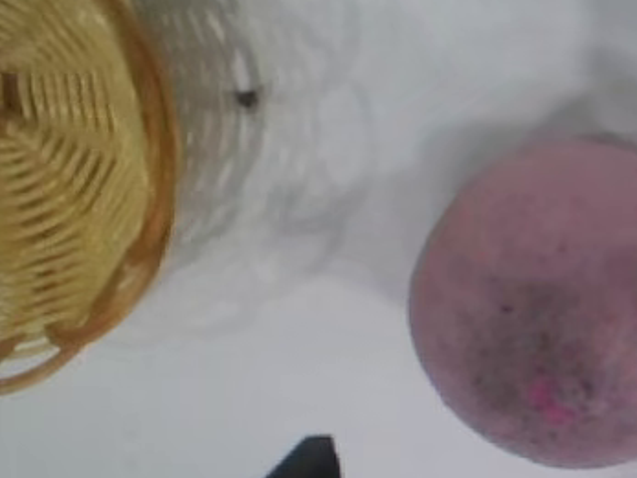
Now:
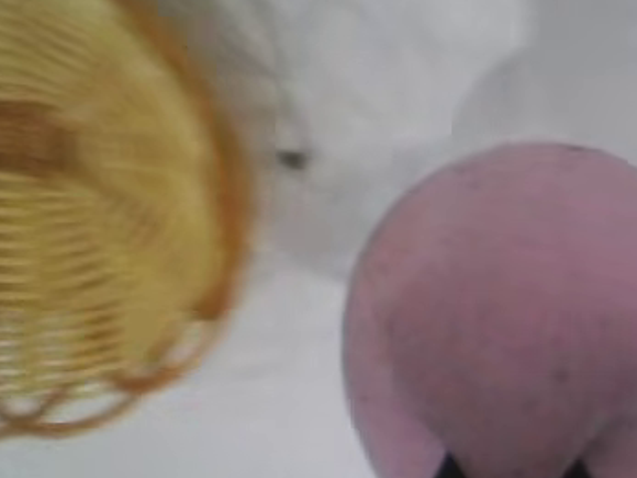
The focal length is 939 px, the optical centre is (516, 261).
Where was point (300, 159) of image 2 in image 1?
[252, 98]
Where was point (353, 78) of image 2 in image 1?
[305, 11]
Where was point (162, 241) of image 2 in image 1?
[111, 189]
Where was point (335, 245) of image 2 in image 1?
[297, 195]
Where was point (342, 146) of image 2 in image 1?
[298, 86]
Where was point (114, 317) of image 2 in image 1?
[65, 270]
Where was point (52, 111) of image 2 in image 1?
out of view
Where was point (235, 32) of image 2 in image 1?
out of view
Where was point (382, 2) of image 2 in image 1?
out of view
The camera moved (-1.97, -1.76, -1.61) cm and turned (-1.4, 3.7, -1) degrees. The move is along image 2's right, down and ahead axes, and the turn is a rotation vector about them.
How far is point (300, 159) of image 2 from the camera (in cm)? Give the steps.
Same point in image 1: (252, 98)
Lens distortion: small
Without the rotation = (252, 98) rotated by (1.4, -3.7, 1) degrees = (187, 65)
Shift in x = 187 - 300 = -113 px
Pixels from centre = 187 - 516 = -329 px
Depth = (focal length * move right - pixels from centre * move ahead) / shift = (939 * (-1.97) - (-329) * (-1.61)) / (-113) = (-1849.83 - 529.69) / (-113) = -2379.52 / (-113) = 21.1 cm
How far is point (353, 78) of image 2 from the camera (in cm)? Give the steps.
Same point in image 1: (305, 11)
Lens distortion: small
Without the rotation = (305, 11) rotated by (1.4, -3.7, 1) degrees = (243, -22)
Shift in x = 243 - 353 = -110 px
Pixels from centre = 243 - 516 = -273 px
Depth = (focal length * move right - pixels from centre * move ahead) / shift = (939 * (-1.97) - (-273) * (-1.61)) / (-110) = (-1849.83 - 439.53) / (-110) = -2289.36 / (-110) = 20.8 cm
